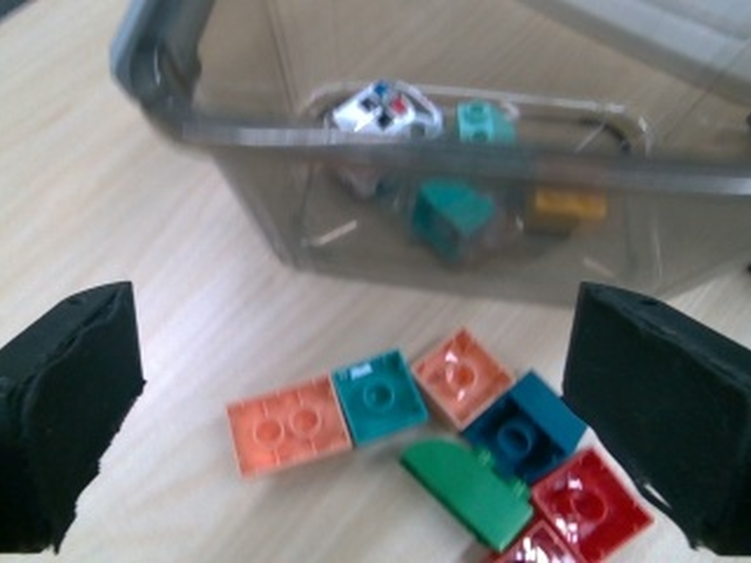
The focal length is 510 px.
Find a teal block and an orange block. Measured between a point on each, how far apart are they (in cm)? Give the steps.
Teal block: pixel (381, 399), depth ≈ 22.1 cm
Orange block: pixel (287, 423), depth ≈ 21.7 cm
Offset across the image ≈ 4.1 cm
Depth offset = 22.1 - 21.7 = 0.4 cm
Distance = sqrt(offset across the image^2 + depth offset^2) = sqrt(4.1^2 + 0.4^2) = 4.1 cm
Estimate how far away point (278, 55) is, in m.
0.266
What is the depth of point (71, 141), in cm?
31.8
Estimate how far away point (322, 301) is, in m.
0.258
